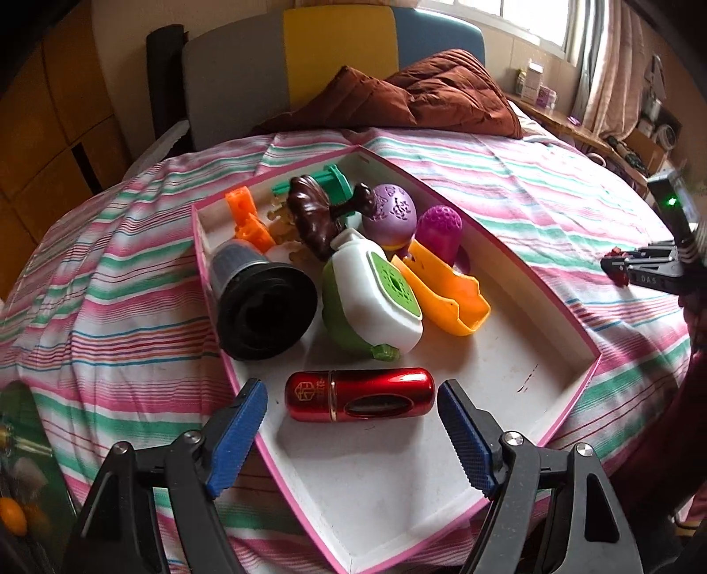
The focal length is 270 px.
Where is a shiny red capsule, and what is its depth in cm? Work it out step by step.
Pixel: (358, 394)
Edges: (359, 369), (361, 420)
Span in the image = sqrt((361 - 359)**2 + (420 - 369)**2) = 51 px
Physical span ~ 2.4 cm
Distance = focal length * physical span / span in the image = 270 * 2.4 / 51 = 12.7 cm
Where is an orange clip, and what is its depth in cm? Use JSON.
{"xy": [251, 220], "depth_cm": 19.3}
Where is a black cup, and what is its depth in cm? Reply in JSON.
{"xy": [261, 305], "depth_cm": 13.6}
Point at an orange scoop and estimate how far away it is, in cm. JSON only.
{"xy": [446, 292], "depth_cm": 15.9}
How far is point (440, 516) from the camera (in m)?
0.099
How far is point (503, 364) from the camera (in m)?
0.148
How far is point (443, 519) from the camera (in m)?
0.094
